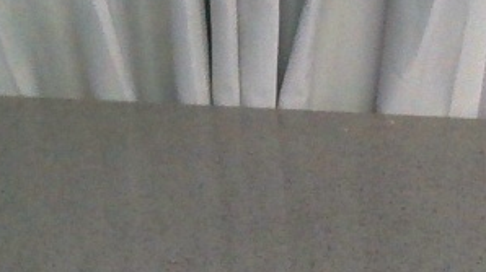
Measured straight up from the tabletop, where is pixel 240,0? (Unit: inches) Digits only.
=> 4.6
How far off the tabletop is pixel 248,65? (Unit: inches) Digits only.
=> 1.9
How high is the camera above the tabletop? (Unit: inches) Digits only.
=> 11.4
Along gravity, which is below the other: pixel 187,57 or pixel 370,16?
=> pixel 187,57
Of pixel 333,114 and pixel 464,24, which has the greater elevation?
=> pixel 464,24
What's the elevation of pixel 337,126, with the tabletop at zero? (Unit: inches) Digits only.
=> 0.0
